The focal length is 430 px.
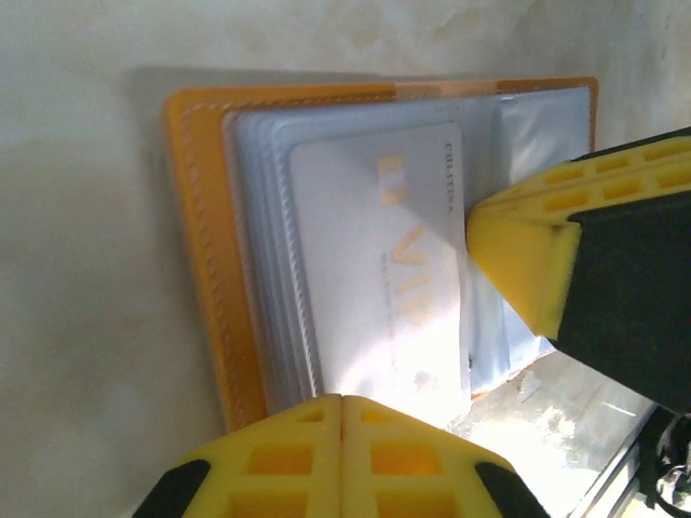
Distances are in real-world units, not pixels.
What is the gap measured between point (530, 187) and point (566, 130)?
0.040m

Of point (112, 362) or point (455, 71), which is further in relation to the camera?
point (455, 71)

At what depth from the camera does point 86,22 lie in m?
0.070

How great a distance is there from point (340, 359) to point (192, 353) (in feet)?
0.104

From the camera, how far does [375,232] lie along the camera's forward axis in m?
0.097

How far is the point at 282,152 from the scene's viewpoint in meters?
0.080

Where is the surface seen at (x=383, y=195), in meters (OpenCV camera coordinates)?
(0.010, -0.015, 0.097)

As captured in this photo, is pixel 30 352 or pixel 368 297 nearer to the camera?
pixel 30 352

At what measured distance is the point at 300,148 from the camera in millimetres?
82

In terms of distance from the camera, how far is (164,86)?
0.256 feet

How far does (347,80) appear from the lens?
0.101 meters

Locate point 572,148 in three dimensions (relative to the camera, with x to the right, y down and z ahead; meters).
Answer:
(0.083, -0.040, 0.149)

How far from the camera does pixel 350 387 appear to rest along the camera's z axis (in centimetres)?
9.8

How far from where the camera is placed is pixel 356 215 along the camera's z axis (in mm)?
93

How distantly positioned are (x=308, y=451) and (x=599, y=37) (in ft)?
0.627

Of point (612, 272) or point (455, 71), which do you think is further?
point (455, 71)

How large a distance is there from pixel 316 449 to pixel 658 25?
246 millimetres

